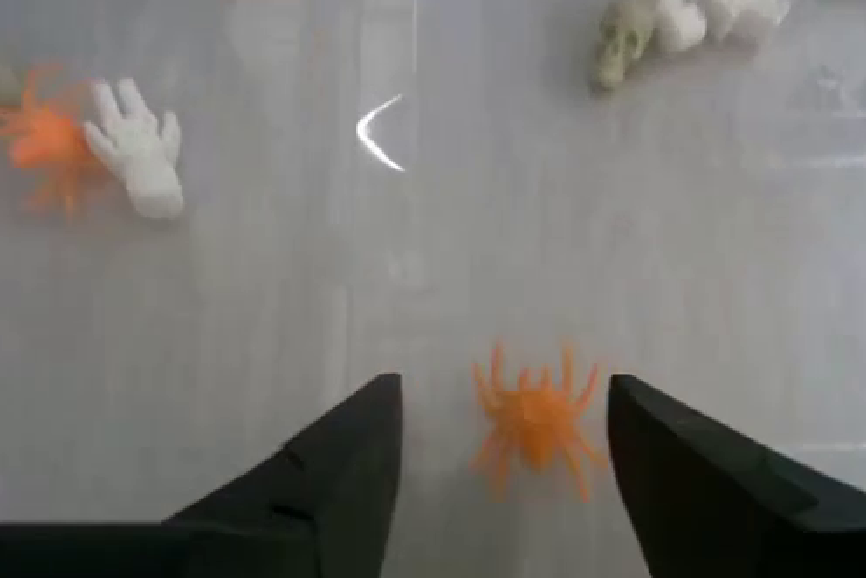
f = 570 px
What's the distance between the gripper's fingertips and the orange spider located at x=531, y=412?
11 millimeters

